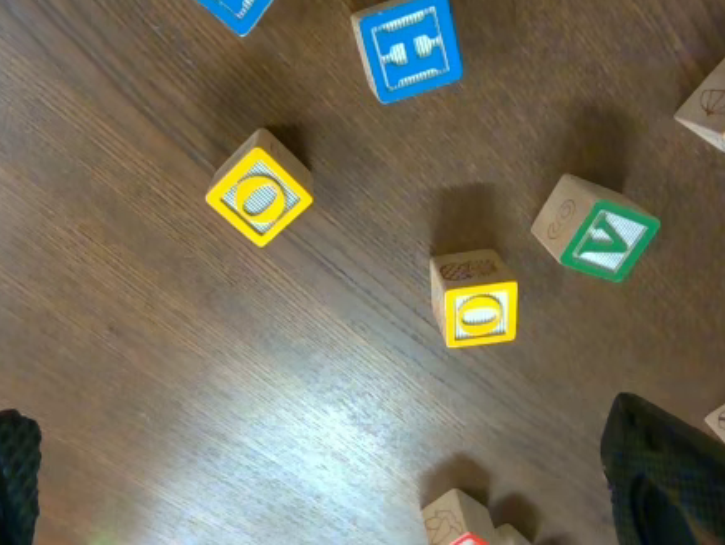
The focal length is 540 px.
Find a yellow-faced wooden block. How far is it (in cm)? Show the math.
Pixel: (471, 278)
Endpoints: (470, 251), (479, 345)
Apparent span = sqrt((479 - 470)^2 + (345 - 251)^2) = 94 px
Physical span ≈ 4.2 cm
Distance = focal length * physical span / apparent span = 540 * 4.2 / 94 = 24.1 cm
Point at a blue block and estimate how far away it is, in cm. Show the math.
Pixel: (405, 29)
Endpoints: (396, 1), (426, 91)
Apparent span = sqrt((426 - 396)^2 + (91 - 1)^2) = 95 px
Physical span ≈ 3.1 cm
Distance = focal length * physical span / apparent span = 540 * 3.1 / 95 = 17.6 cm
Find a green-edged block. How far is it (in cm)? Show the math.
Pixel: (619, 230)
Endpoints: (590, 273), (630, 210)
Apparent span = sqrt((630 - 590)^2 + (273 - 210)^2) = 75 px
Physical span ≈ 2.9 cm
Distance = focal length * physical span / apparent span = 540 * 2.9 / 75 = 20.9 cm
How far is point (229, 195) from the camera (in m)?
0.20
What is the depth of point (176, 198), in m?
0.24
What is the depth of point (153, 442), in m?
0.30
